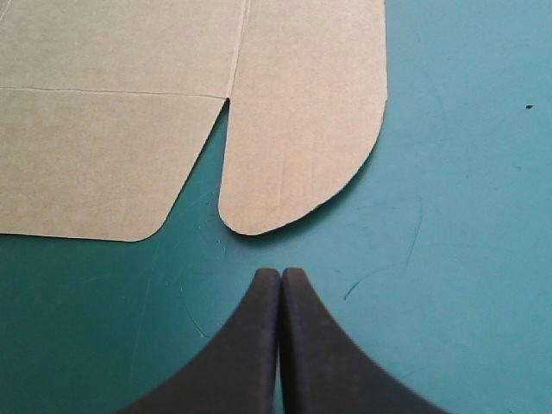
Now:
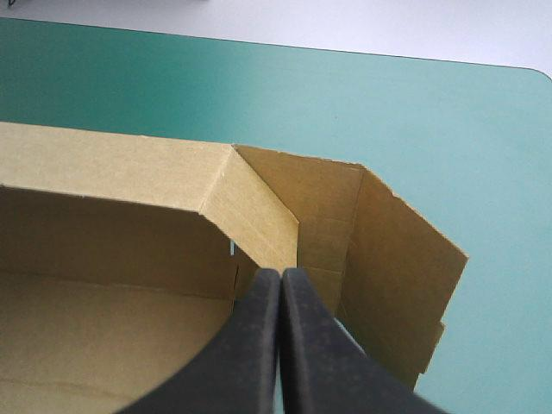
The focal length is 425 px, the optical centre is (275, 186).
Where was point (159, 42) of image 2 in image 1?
out of view
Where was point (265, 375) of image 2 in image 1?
on the gripper
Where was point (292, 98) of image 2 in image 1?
out of view
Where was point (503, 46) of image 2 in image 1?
out of view
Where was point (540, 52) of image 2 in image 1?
out of view
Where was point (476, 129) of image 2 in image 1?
out of view
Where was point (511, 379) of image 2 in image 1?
out of view
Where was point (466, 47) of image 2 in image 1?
out of view
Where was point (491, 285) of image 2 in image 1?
out of view
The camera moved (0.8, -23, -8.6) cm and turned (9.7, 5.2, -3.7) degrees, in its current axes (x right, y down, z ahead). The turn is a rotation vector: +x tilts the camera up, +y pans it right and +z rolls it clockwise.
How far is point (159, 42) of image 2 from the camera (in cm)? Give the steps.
In image 1: out of view, so can't triangulate
Depth ~ 64.8 cm
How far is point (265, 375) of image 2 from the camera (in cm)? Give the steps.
In image 1: it moves with the camera, so can't triangulate
Depth ~ 7.0 cm
